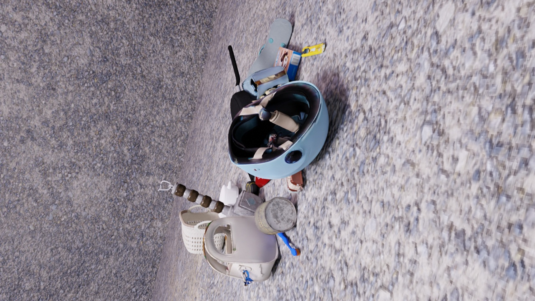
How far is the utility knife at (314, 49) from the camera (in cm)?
108.2
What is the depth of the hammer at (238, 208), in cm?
121.9
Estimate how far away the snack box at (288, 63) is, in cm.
123.1
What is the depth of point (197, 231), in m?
1.494
